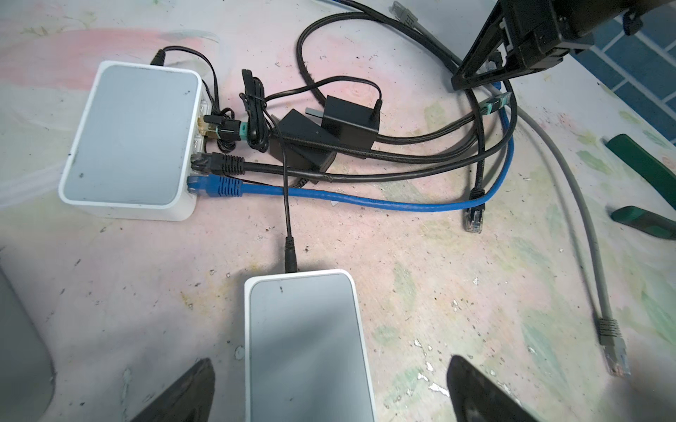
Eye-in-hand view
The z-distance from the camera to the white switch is one hundred thirty-nine millimetres.
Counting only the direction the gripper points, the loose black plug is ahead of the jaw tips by one hundred thirty-seven millimetres.
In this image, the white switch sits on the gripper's left.
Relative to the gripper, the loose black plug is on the right.
